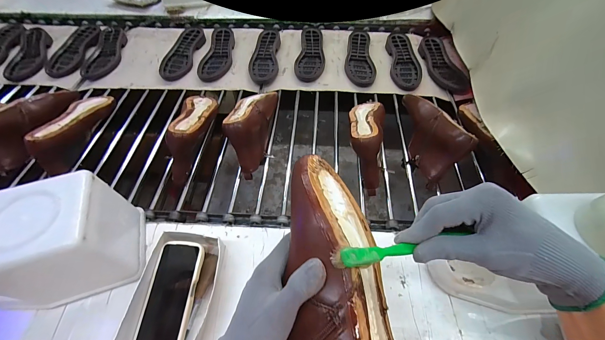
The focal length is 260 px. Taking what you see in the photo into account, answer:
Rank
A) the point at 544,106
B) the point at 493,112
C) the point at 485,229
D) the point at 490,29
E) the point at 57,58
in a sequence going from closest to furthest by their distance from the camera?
the point at 485,229 → the point at 544,106 → the point at 493,112 → the point at 490,29 → the point at 57,58

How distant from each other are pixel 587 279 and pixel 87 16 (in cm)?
162.8

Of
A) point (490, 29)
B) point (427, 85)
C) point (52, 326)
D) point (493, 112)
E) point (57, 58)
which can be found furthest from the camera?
point (57, 58)

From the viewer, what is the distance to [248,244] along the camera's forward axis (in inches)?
19.70

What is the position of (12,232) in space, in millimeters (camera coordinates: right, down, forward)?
(-384, 82, 345)

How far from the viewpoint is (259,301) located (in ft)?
0.764

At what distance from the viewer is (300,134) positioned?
0.950 meters

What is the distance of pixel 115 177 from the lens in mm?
635

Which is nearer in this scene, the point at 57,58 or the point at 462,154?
the point at 462,154

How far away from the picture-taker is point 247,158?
0.611 meters

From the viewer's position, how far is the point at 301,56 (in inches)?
34.76

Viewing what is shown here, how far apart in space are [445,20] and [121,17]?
126.7 centimetres

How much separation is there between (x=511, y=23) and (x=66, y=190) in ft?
3.082

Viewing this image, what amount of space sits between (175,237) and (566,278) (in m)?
0.504

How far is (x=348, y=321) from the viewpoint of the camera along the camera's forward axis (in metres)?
0.210

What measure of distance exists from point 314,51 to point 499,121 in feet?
1.934

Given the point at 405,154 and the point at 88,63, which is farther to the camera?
the point at 88,63

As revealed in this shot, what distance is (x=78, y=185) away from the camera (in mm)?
382

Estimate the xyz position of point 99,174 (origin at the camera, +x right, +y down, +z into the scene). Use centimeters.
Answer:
(-50.0, 1.1, 64.3)

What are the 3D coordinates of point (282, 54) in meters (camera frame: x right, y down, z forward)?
(-0.072, -0.410, 0.924)

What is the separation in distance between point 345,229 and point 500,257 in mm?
123

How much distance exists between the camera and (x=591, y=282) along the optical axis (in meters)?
0.191

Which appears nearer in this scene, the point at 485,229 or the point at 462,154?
the point at 485,229
